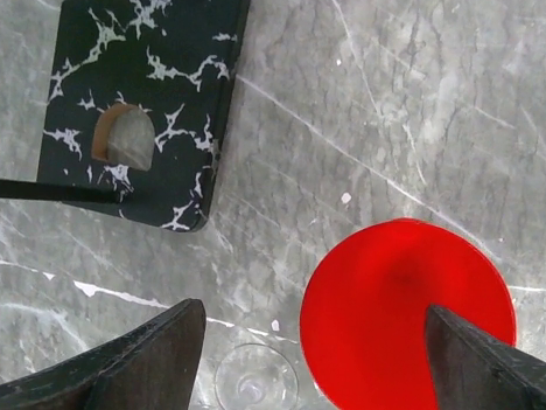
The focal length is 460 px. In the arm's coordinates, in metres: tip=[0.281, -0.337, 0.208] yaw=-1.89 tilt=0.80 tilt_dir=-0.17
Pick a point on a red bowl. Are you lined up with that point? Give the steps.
Red bowl: at (371, 291)
Where the gripper would land if it went straight down: (334, 294)
Offset right in the picture ≈ 0.014 m
Offset up in the picture ≈ 0.002 m
Picture right, in the arm's axes = (cos(yaw), sin(yaw)) = (cos(-1.89), sin(-1.89)) = (-0.314, -0.949)
Picture up, in the arm's axes = (-sin(yaw), cos(yaw)) = (0.949, -0.314)
Move = offset right × picture right + offset up × picture up = 0.014 × (-0.314, -0.949) + 0.002 × (0.949, -0.314) = (-0.002, -0.014) m
New position = tip + move = (0.281, -0.337) + (-0.002, -0.014) = (0.279, -0.351) m
Distance to move = √((-0.002)² + (-0.014)²) = 0.014 m
Lined up (within 0.02 m)? 0.014 < 0.02, so yes
